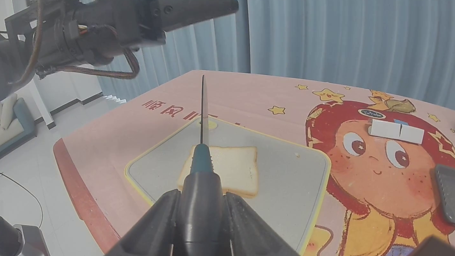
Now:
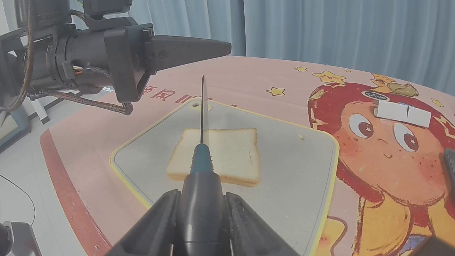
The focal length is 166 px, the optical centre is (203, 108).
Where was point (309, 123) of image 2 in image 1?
[305, 141]
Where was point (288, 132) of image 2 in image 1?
[285, 150]
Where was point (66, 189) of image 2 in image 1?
[83, 197]
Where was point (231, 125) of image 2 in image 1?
[235, 142]
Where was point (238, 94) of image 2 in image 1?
[241, 113]
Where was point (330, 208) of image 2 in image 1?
[319, 218]
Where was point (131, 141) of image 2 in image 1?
[144, 154]
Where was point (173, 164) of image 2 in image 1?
[183, 177]
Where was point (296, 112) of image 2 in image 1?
[294, 131]
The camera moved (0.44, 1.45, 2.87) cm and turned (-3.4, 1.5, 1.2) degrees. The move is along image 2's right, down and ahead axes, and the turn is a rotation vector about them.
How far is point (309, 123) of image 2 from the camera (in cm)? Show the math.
In image 1: (305, 141)
Lens distortion: too large to triangulate
Depth by eye: about 22.1 cm
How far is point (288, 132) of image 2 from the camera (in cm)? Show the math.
In image 1: (285, 150)
Lens distortion: too large to triangulate
Depth by eye: about 20.9 cm
